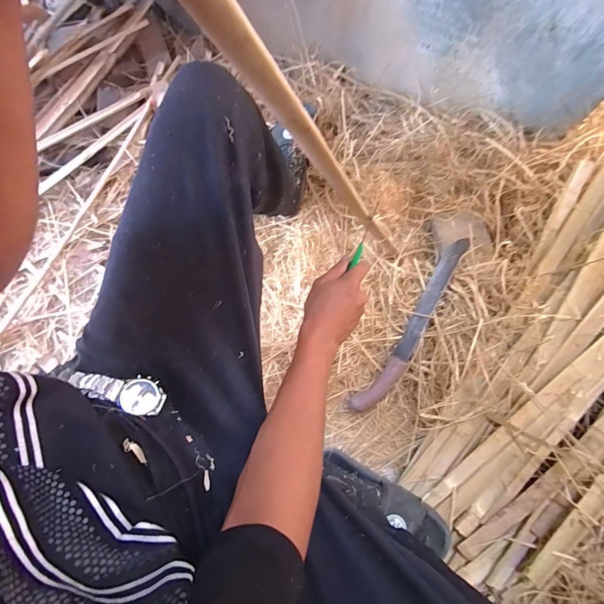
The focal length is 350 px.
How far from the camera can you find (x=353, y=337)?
689 millimetres

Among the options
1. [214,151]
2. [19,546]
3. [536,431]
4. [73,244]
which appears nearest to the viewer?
[19,546]

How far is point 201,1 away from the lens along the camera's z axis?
16.6 cm

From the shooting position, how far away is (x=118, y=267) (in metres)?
0.350

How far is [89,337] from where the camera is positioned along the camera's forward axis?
370mm

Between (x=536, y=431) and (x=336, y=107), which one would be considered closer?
(x=536, y=431)

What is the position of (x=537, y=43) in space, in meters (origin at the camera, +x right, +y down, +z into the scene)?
(0.417, -0.457, 0.612)

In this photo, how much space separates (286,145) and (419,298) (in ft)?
1.434

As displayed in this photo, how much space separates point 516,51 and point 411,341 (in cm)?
57.0

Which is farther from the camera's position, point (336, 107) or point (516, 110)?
point (336, 107)

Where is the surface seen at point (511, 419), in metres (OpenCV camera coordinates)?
(0.352, 0.197, 0.581)

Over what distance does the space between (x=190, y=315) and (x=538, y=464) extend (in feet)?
1.955

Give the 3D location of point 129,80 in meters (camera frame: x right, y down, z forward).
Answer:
(-0.449, -0.575, 0.900)

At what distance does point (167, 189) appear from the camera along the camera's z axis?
33.1 centimetres

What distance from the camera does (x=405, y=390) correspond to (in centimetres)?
69.3

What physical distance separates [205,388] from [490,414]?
508mm

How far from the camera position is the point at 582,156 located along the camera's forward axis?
0.687 meters

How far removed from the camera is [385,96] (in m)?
0.831

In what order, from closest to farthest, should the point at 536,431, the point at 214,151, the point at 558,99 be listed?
the point at 214,151
the point at 536,431
the point at 558,99

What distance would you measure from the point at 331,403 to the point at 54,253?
68.3 cm

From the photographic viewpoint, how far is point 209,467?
0.354 m

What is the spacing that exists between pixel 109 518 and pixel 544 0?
901mm

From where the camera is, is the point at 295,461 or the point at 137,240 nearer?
the point at 295,461
